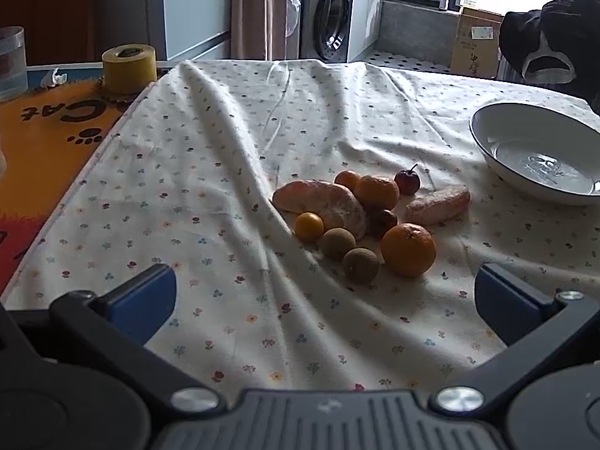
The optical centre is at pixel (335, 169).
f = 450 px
Prompt: Please state where the tangerine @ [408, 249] is relative to the camera as three numbers (x, y, z) in inches, using axes x right, y down, z forward.
Response: (2.4, 2.7, 13.1)

Prompt: Estimate where the kiwi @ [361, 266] is relative to the camera in 3D, returning x, y, z in inches with axes x right, y down, z forward.
Response: (1.0, 3.1, 12.9)

